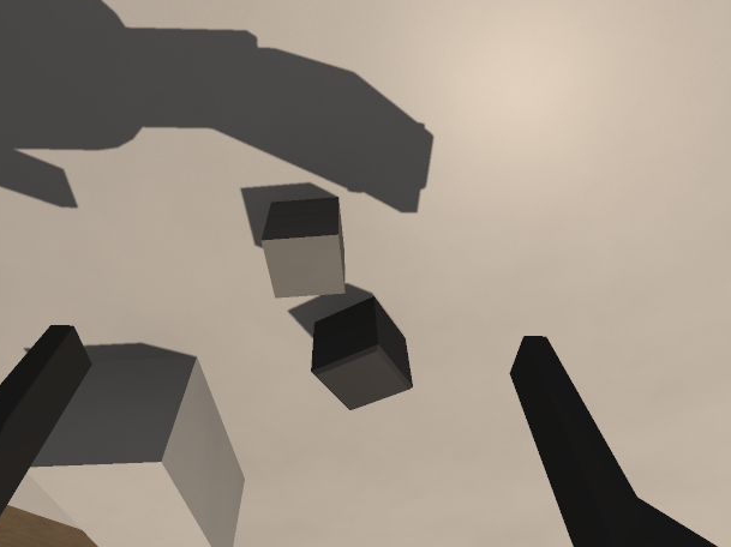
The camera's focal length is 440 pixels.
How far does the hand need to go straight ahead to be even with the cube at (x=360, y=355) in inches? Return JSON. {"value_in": 1}
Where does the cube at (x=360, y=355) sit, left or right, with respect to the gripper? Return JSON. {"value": "right"}
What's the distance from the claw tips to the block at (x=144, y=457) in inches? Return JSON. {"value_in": 3}
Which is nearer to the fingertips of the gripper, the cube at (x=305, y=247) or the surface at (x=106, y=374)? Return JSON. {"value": "cube at (x=305, y=247)"}
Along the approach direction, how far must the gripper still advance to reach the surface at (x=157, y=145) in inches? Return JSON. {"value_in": 2}
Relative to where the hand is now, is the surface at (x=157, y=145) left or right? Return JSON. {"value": "left"}
